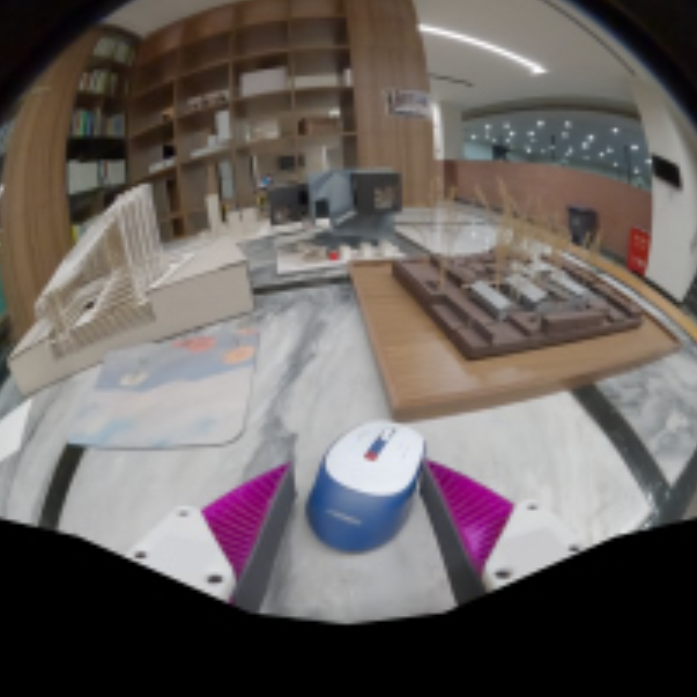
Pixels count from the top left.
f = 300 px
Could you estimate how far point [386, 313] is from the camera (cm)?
About 41.4 centimeters
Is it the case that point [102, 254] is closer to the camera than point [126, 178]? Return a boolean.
True
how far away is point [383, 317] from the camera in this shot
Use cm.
About 40.8 centimeters
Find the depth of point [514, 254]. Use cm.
About 46.2 centimeters
